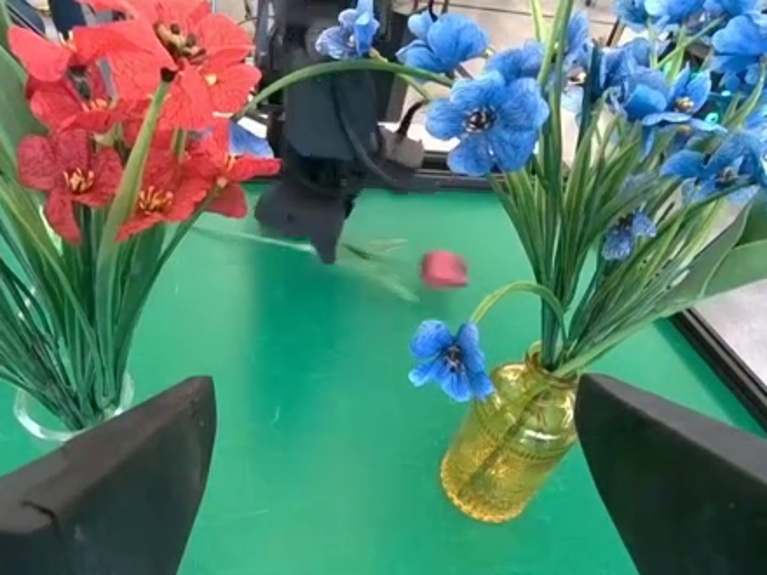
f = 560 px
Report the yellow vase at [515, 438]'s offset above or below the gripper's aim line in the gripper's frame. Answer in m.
0.121 m down.
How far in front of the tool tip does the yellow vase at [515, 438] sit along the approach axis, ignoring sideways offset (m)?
Approximately 0.174 m.
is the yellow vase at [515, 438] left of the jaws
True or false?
False.
